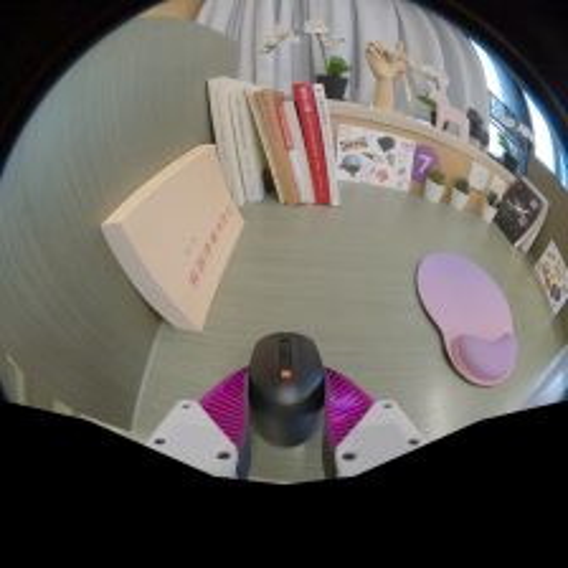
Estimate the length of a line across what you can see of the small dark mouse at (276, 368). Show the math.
Real size ≈ 4.6 cm
Edges: (249, 368), (323, 368)
Apparent size = 323 − 249 = 74 px
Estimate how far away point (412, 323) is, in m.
0.236
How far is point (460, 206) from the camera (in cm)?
46.2
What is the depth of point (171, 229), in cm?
19.5
